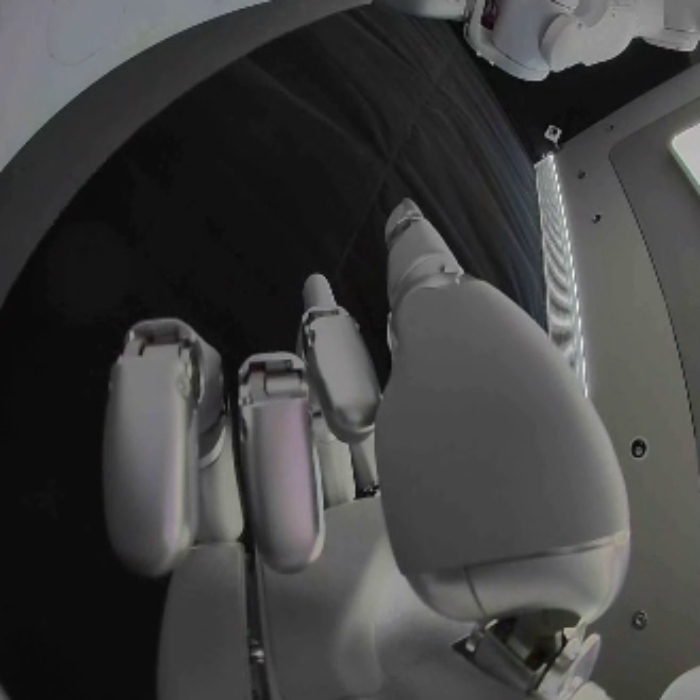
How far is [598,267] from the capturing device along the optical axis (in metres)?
1.43

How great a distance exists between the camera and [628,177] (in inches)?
54.15

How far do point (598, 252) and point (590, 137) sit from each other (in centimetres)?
135.7

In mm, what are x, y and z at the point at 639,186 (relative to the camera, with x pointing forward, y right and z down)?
(1275, 2133, -980)

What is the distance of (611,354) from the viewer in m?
1.18

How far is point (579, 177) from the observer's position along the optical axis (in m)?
1.82

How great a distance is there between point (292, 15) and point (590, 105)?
3224 mm

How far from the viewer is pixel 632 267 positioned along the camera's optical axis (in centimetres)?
120.4

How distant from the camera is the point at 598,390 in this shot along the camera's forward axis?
1.19m

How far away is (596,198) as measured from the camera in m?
1.60

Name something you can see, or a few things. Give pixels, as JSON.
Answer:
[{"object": "open palm", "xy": [475, 458]}]

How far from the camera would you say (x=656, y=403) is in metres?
0.89

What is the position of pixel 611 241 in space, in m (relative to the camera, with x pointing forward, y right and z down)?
(1.390, 1.805, -0.598)

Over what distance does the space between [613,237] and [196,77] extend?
2348mm
